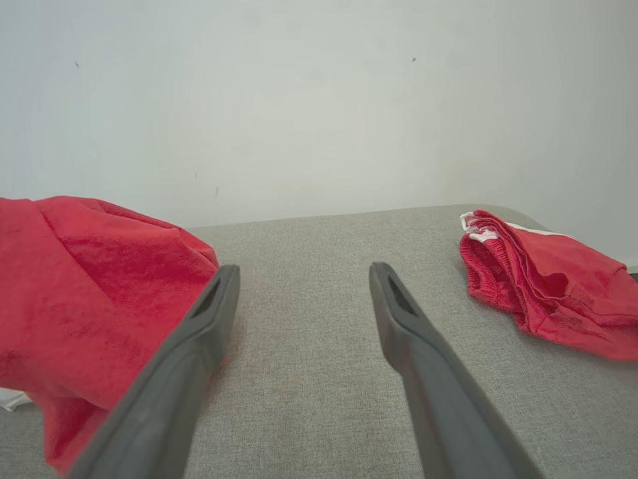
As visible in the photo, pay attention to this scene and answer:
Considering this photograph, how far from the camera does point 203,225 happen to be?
2.252ft

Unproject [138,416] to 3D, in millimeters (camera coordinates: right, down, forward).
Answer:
(-34, 33, 58)

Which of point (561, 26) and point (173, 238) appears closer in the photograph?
point (173, 238)

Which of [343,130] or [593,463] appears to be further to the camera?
[343,130]

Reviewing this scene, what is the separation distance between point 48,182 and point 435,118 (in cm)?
76.2

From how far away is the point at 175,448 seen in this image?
0.059m

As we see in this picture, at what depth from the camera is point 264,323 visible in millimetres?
279

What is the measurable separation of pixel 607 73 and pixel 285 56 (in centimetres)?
60.0

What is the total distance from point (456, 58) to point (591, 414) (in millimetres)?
590

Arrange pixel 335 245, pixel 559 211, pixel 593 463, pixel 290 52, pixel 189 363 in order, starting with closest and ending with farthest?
pixel 189 363 → pixel 593 463 → pixel 335 245 → pixel 290 52 → pixel 559 211

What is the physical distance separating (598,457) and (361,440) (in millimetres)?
138

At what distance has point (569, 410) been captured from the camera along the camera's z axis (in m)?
0.199

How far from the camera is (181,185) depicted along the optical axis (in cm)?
65.3

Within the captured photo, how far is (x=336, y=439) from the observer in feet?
0.627

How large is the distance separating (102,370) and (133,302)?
1.69 inches

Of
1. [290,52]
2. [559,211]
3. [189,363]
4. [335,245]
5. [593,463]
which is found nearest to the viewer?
[189,363]

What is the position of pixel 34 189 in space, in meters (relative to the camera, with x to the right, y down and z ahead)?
(-0.565, -0.101, 0.634)

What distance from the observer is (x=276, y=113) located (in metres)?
0.612

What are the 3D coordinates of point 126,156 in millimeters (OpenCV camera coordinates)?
(-365, -158, 622)

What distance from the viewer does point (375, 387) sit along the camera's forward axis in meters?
0.220

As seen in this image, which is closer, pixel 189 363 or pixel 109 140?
pixel 189 363

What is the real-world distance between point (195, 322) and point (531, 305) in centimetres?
25.4

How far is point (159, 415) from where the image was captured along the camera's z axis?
0.059m
